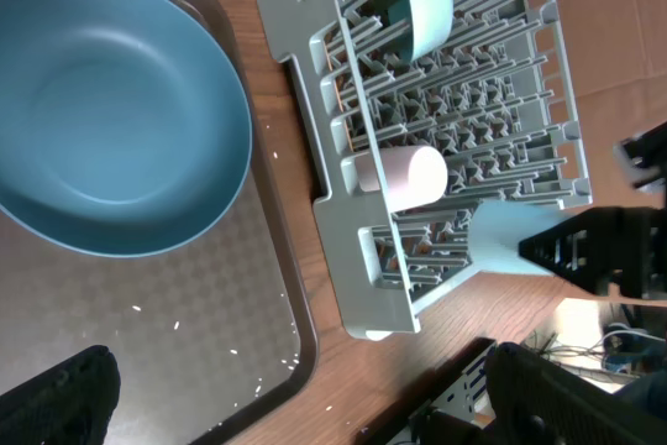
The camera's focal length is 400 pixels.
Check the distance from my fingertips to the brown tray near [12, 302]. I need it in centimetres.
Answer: Something like 27.5 centimeters.
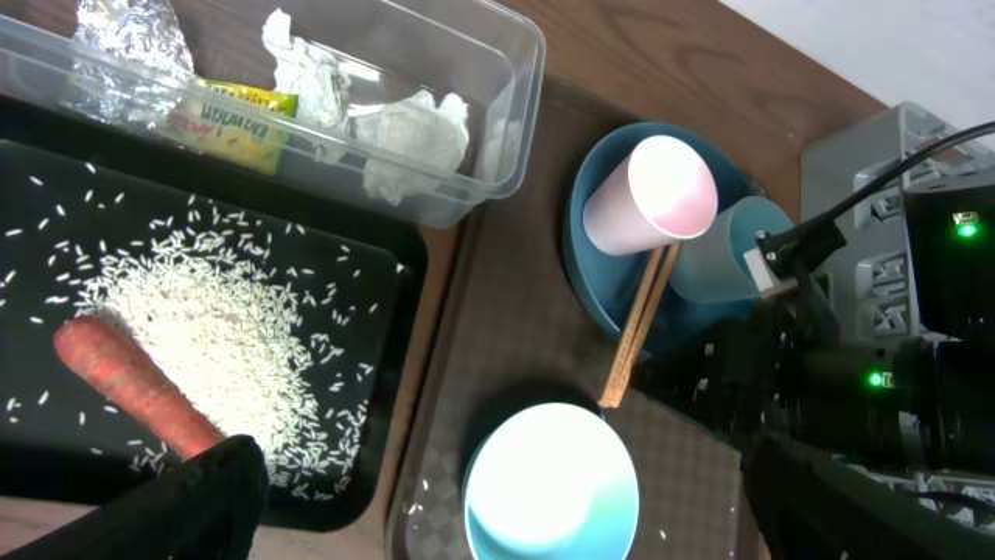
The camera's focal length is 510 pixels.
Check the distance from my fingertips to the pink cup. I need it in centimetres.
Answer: Something like 29.1 centimeters.
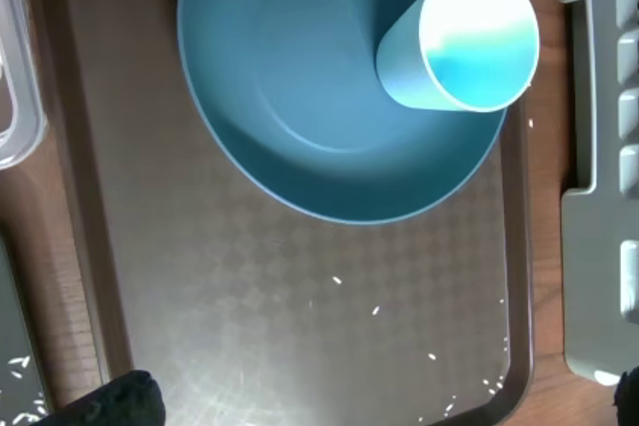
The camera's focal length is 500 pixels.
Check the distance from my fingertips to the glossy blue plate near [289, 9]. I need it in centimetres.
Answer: Something like 27.0 centimeters.
